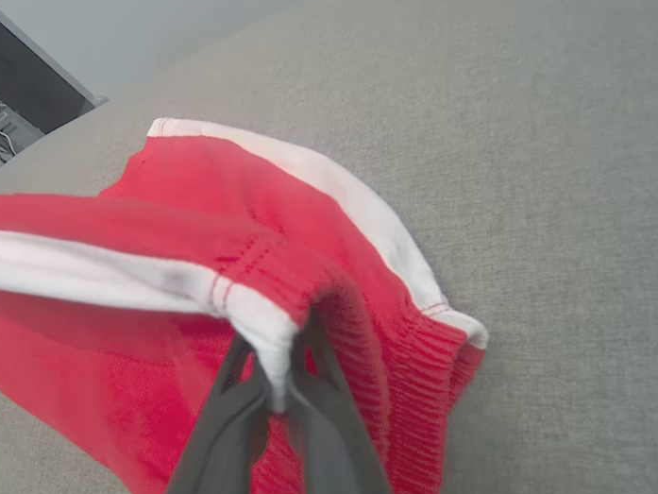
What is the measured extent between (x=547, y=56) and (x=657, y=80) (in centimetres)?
4.6

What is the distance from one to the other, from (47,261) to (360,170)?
15.3 cm

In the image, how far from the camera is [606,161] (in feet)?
0.597

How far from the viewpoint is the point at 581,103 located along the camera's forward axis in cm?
19.9

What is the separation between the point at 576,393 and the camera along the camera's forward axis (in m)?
0.151

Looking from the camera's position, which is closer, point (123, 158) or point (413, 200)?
point (413, 200)

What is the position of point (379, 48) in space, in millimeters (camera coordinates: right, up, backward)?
(29, 117, -280)

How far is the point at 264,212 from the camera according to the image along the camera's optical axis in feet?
0.680

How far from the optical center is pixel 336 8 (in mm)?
334

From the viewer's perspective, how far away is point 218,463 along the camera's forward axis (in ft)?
0.202

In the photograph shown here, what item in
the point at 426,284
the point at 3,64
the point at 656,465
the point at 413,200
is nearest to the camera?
the point at 656,465

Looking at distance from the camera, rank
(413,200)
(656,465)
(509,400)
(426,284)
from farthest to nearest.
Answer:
1. (413,200)
2. (426,284)
3. (509,400)
4. (656,465)

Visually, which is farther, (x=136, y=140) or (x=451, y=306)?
(x=136, y=140)

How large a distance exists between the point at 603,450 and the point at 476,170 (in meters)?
0.110

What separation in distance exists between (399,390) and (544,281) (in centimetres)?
6.3

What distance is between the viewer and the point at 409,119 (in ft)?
0.775

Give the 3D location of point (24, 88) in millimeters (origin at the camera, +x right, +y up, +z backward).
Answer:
(-798, 417, -1129)

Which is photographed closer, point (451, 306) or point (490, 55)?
point (451, 306)

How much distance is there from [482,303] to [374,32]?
0.194 metres

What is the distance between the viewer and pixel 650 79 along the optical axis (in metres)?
0.192

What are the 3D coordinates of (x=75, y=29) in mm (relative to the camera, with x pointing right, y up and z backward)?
(-425, 365, -731)

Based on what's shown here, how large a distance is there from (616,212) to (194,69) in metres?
0.343

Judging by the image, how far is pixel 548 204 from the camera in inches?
7.21
